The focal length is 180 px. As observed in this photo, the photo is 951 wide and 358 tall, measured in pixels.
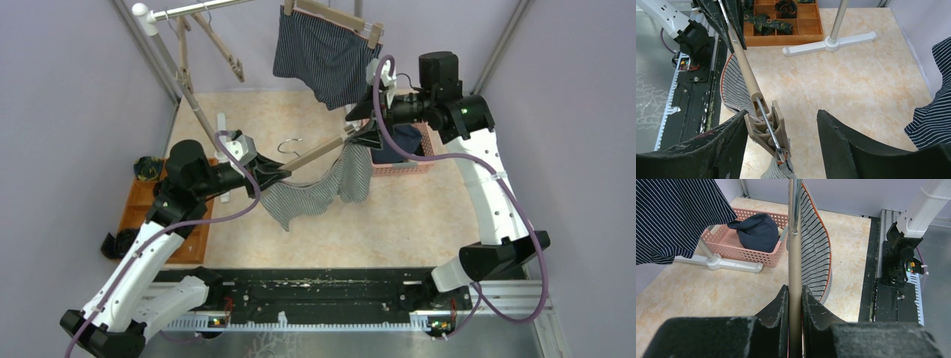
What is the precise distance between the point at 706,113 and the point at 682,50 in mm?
207

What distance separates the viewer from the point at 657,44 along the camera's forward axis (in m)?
0.653

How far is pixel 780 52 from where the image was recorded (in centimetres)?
67.2

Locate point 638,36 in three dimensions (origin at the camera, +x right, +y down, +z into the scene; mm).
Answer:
(-592, -203, 667)

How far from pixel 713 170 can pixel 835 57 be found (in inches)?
25.42

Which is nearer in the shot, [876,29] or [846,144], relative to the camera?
[846,144]

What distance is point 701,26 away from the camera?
538mm

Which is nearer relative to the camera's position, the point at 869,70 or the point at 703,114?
the point at 703,114

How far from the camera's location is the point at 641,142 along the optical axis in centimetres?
49.5

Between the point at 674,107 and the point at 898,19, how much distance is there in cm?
92.1

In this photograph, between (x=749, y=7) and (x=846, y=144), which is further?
(x=749, y=7)

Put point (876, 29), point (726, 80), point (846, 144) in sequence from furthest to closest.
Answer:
point (876, 29) → point (726, 80) → point (846, 144)

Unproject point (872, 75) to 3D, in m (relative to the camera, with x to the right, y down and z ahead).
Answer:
(0.280, -0.047, 0.645)

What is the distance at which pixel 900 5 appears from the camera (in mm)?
758

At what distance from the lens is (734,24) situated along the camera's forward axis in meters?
0.239

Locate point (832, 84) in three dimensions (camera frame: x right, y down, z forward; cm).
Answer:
(13.4, -1.6, 62.0)

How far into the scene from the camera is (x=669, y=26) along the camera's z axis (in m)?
0.477

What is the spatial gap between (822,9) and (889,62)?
1.178ft

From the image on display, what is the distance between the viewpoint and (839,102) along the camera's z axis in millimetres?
592

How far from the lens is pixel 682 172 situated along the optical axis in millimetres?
52

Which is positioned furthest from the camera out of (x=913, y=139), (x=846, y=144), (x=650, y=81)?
(x=650, y=81)

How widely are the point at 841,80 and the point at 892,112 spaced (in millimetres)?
190

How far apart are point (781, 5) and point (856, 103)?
0.459 metres
